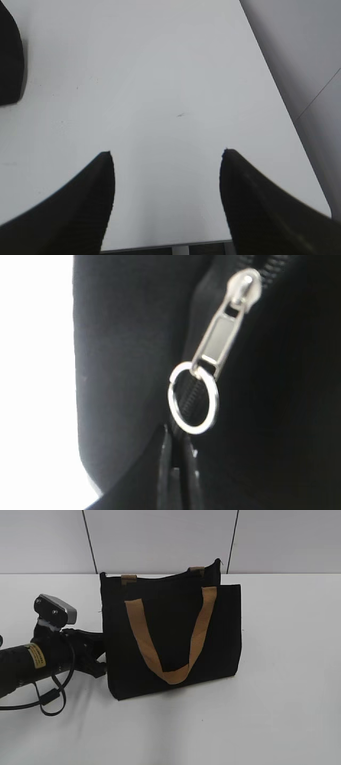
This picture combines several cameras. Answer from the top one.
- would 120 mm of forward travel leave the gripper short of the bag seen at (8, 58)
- yes
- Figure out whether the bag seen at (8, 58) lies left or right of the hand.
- I'd say left.
